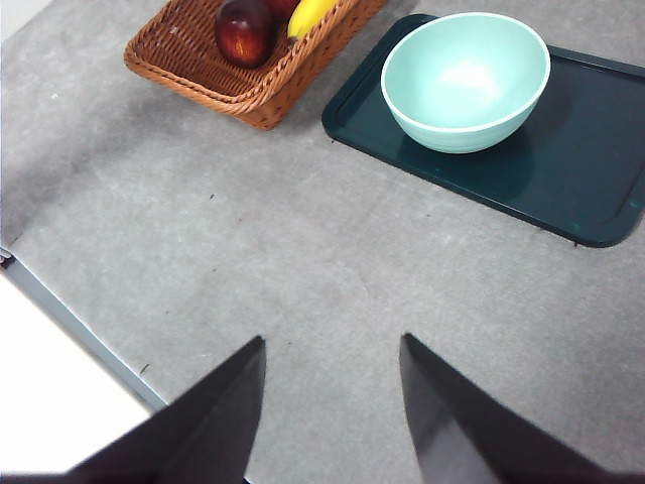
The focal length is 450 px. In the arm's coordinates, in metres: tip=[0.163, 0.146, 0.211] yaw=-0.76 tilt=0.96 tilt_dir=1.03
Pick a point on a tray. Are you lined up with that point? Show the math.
Tray: at (574, 151)
Spot straight below the gripper: (421, 449)
Gap right in the picture: about 0.136 m
Gap up in the picture: about 0.201 m
Picture right, in the arm's axes = (cos(yaw), sin(yaw)) = (cos(-0.76), sin(-0.76)) = (0.725, -0.689)
Picture up, in the arm's axes = (-sin(yaw), cos(yaw)) = (0.689, 0.725)
Move = gap right * picture right + gap up * picture up = 0.136 * (0.725, -0.689) + 0.201 * (0.689, 0.725) = (0.237, 0.052) m
Target = tip + move = (0.163, 0.146) + (0.237, 0.052) = (0.400, 0.198) m
Length of the move = sqrt(0.237^2 + 0.052^2) = 0.243 m
Lined up (within 0.02 m)? 0.243 >= 0.02, so no
